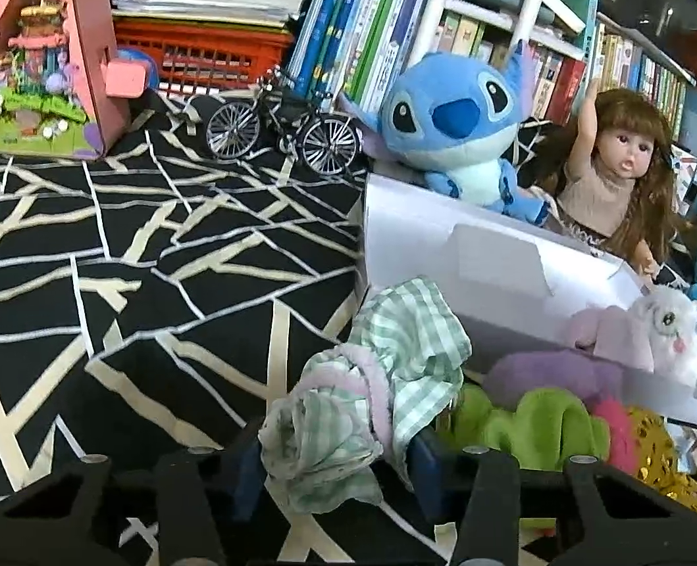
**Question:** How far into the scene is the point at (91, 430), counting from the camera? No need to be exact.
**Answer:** 17 centimetres.

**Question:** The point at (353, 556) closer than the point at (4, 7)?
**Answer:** Yep.

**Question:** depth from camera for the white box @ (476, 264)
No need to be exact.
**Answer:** 28 centimetres.

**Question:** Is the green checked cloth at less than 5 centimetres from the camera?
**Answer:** Nope.

